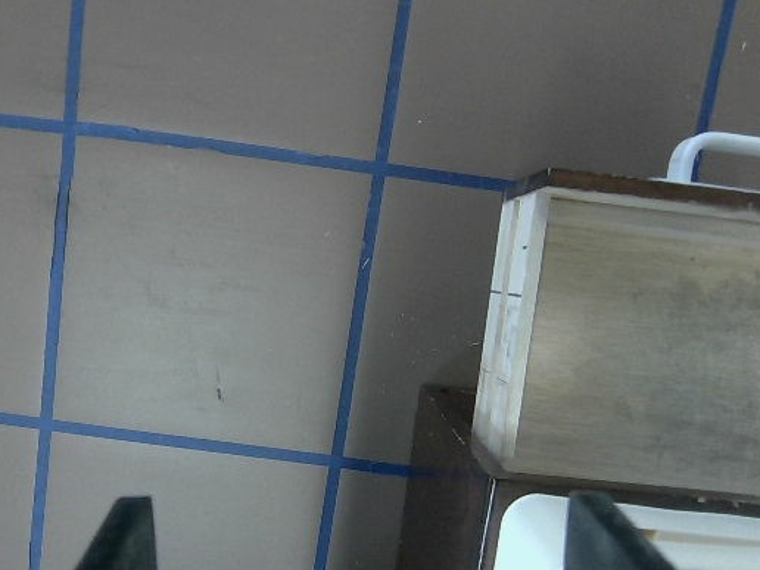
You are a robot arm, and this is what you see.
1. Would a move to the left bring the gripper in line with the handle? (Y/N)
N
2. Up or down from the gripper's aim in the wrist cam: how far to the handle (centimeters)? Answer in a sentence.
According to the wrist camera, the handle sits relative to the claw's center line at 9.7 cm up.
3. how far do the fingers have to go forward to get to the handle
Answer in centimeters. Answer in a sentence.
In the gripper's forward direction, the gap from the tips to the handle measures 24.5 cm.
